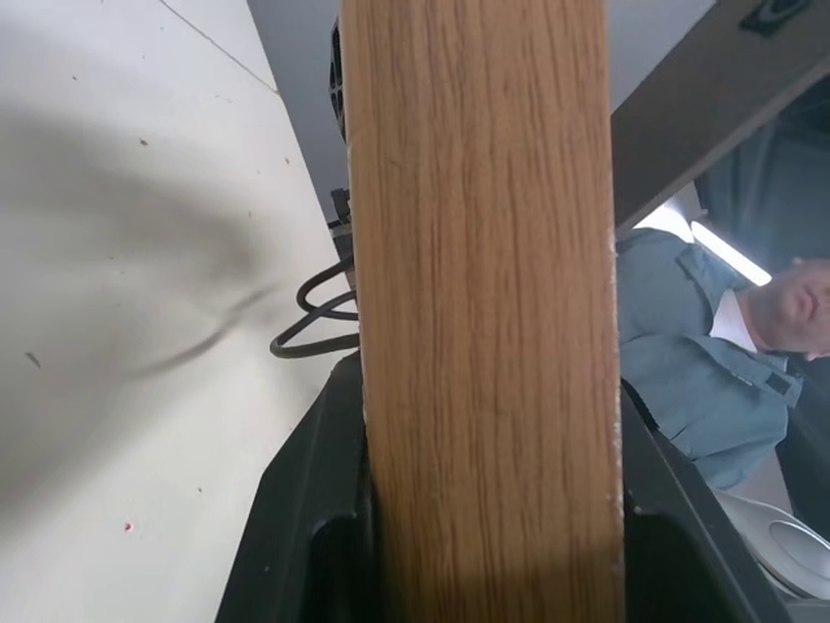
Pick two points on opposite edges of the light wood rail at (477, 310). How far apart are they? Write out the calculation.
Actual span ~ 3.0 cm
Edge pixels: (361, 316), (615, 305)
Apparent span = sqrt((615 - 361)**2 + (316 - 305)**2) = 254 px
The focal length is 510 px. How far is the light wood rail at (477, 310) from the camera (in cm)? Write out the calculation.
Distance from the camera = focal length * actual span / apparent span = 510 * 3.0 / 254 = 6.0 cm
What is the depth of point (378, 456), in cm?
6.2
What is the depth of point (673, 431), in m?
0.88
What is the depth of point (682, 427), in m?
0.88
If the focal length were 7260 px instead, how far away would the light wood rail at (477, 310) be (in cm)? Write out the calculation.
Distance from the camera = focal length * actual span / apparent span = 7260 * 3.0 / 254 = 85.7 cm
